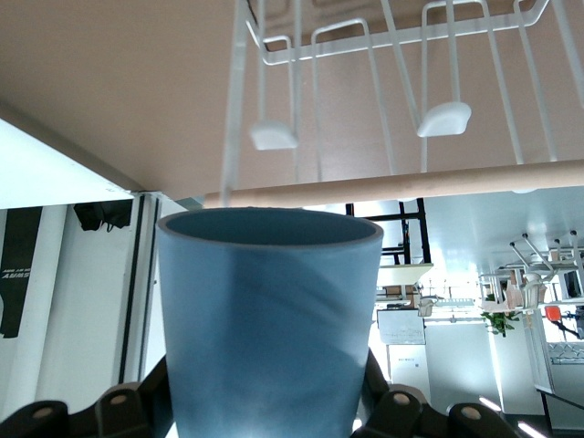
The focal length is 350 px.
Depth to the spot at [180, 387], please. No need to be exact.
=> It's about 11 cm away.
Is it the case that the spot at [234, 126] lies farther from the camera than the spot at [518, 66]? Write 1 for yes and 0 for no.
=> 0
how far away is the spot at [491, 90] from the camera in this shot
No need to be exact.
=> Close to 37 cm.
Tell me how far into the scene the spot at [452, 424] sits, measured from the camera. No need to be exact.
=> Close to 10 cm.
The spot at [211, 303]: more than 5 cm from the lens or not? Write 1 for yes and 0 for no.
=> 1
does the spot at [84, 199] exceed 52 cm in distance from the camera
Write 1 for yes and 0 for no.
=> 1
For the log: distance between the spot at [84, 199] and the spot at [491, 90]? No need to be exact.
=> I get 70 cm.
